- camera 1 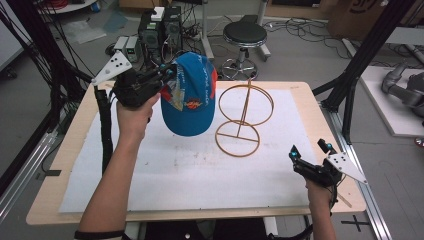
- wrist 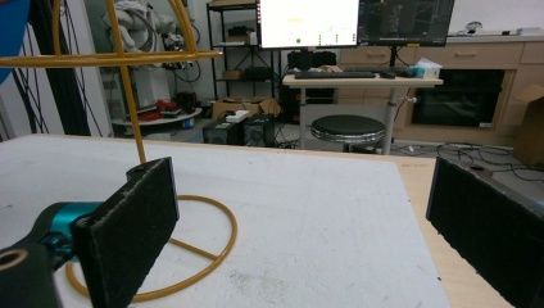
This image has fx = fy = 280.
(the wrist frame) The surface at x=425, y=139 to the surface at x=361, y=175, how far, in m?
The segment joining the surface at x=425, y=139 and the surface at x=361, y=175 has a length of 2.34 meters.
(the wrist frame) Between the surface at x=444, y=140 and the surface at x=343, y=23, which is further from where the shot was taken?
Seen from the camera, of the surface at x=343, y=23 and the surface at x=444, y=140 the further one is the surface at x=444, y=140.
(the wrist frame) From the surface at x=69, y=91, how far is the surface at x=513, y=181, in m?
The surface at x=69, y=91 and the surface at x=513, y=181 are 2.44 meters apart.
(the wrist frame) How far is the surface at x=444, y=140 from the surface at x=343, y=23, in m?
The actual distance between the surface at x=444, y=140 and the surface at x=343, y=23 is close to 1.45 meters.
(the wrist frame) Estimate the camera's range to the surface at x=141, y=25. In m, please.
The surface at x=141, y=25 is at a depth of 2.80 meters.
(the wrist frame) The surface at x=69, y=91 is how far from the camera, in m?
The picture puts the surface at x=69, y=91 at a depth of 1.18 meters.
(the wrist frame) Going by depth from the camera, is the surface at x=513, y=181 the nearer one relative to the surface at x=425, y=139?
Yes.
